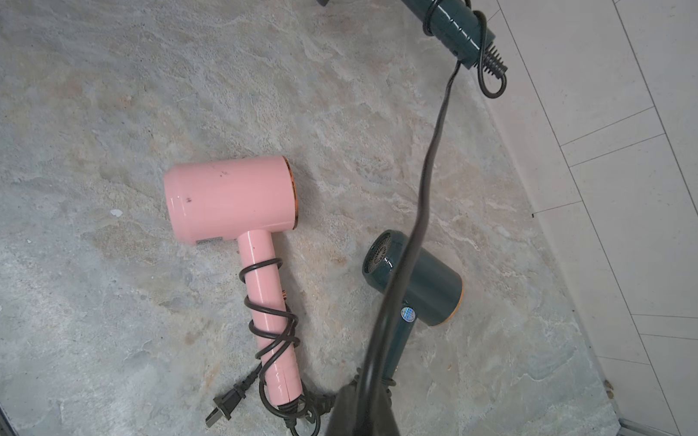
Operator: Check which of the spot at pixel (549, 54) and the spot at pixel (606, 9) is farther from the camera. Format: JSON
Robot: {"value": "spot at pixel (549, 54)"}
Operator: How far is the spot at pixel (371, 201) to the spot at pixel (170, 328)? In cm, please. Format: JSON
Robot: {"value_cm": 27.4}
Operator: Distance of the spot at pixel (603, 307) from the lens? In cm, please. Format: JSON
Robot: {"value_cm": 52.9}
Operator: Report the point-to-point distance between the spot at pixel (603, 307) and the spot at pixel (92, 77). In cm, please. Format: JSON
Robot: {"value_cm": 83.3}
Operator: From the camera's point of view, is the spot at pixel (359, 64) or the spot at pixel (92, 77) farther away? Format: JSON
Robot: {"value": "spot at pixel (359, 64)"}
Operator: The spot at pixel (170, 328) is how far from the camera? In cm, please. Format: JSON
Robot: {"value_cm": 29.7}
